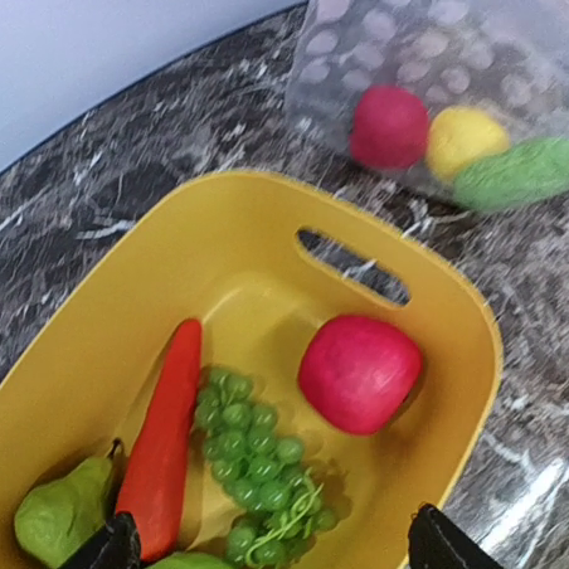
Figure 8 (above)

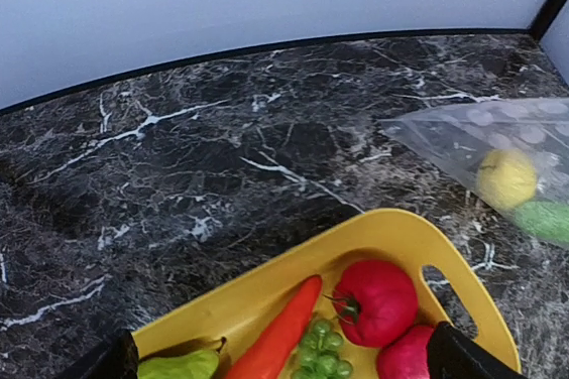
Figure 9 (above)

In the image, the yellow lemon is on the right.
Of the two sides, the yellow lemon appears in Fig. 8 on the right.
